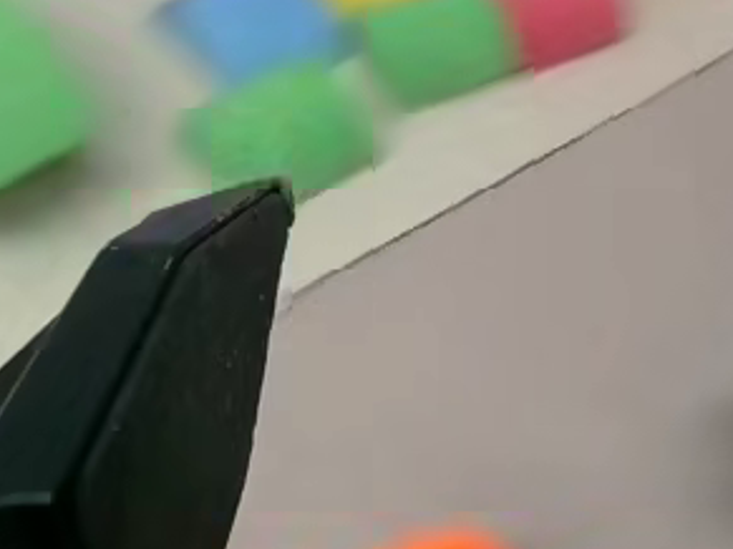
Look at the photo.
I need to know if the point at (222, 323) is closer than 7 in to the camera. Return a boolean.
True
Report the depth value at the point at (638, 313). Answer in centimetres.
About 29.1 cm from the camera.
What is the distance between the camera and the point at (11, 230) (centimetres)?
Maybe 31.9 cm.
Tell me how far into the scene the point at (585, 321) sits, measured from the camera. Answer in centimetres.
Roughly 29.1 cm from the viewpoint.
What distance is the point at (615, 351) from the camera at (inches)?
It's roughly 11.2 in from the lens.
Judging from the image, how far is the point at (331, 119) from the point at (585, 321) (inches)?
About 4.1 in, straight-line.
